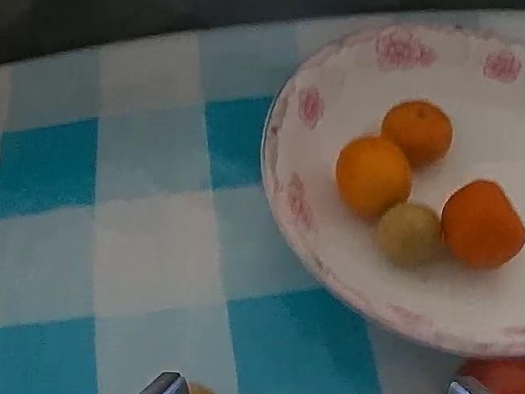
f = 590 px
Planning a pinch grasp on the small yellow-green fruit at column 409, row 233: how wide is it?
2.6 centimeters

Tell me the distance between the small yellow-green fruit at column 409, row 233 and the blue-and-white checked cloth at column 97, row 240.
13.8 centimeters

